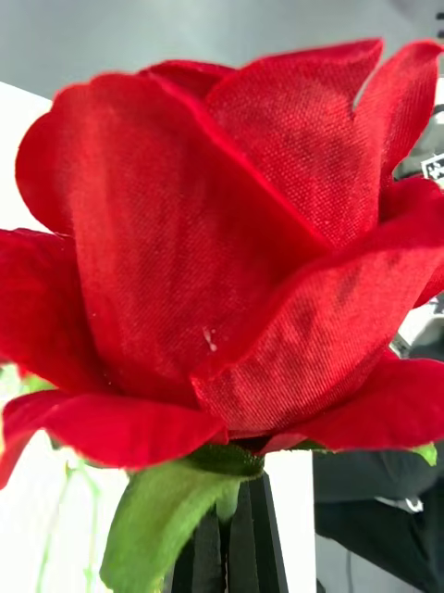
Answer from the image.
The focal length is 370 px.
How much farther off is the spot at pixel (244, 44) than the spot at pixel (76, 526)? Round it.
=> Approx. 1.4 m
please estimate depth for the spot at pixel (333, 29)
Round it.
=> Approx. 2.1 m
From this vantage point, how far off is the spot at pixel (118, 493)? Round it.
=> Approx. 0.3 m
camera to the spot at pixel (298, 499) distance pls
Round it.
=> Approx. 0.4 m
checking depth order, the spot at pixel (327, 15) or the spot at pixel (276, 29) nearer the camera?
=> The spot at pixel (276, 29)
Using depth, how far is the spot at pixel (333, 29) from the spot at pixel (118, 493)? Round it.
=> Approx. 2.6 m
